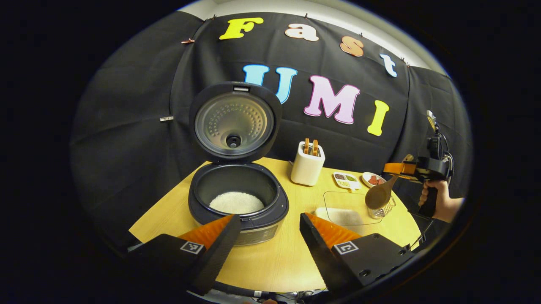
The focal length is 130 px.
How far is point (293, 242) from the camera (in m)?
0.301
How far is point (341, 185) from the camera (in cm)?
60.1
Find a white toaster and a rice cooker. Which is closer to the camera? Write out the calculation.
White toaster: at (307, 164), depth: about 55.5 cm
Rice cooker: at (237, 211), depth: about 33.9 cm
Depths: 33.9 < 55.5
Answer: rice cooker
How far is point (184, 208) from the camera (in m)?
0.339
